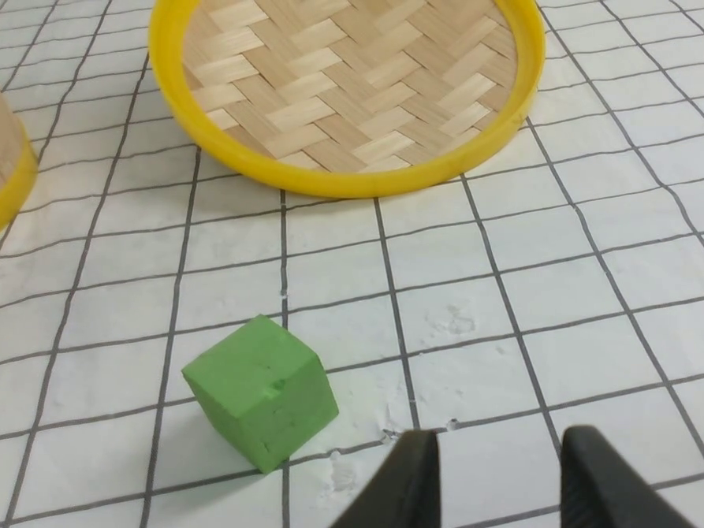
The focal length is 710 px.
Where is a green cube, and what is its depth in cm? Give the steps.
Pixel: (255, 379)
Edges: (224, 340), (306, 441)
Apparent size = √((306 − 224)² + (441 − 340)²) = 130 px
Actual size ≈ 4.5 cm
Distance = focal length × actual size ÷ apparent size = 710 × 4.5 ÷ 130 = 24.6 cm
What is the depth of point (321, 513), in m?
0.233
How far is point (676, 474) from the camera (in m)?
0.235
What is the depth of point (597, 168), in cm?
36.7
